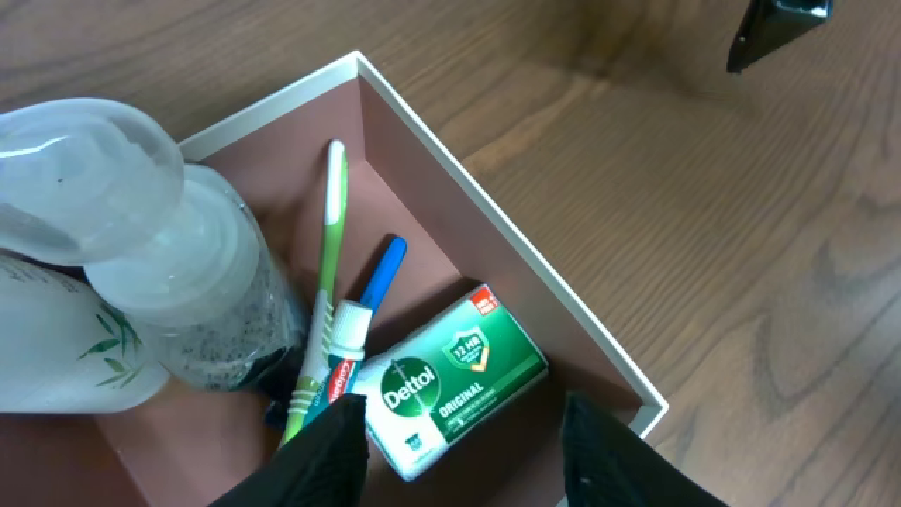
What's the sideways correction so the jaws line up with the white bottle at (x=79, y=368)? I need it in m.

Left 0.115 meters.

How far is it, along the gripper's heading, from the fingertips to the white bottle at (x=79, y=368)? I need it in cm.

3.9 centimeters.

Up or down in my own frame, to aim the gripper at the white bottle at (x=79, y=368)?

Down.

